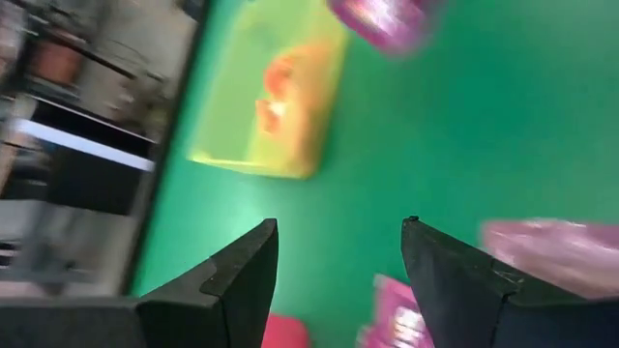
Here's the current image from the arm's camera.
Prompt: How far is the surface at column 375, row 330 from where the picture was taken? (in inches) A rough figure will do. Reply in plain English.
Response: The camera is separated from the surface at column 375, row 330 by 8 inches.

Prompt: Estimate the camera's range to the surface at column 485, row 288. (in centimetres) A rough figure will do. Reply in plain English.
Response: The surface at column 485, row 288 appears at a camera distance of 6 centimetres.

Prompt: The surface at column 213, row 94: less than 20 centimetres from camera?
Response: no

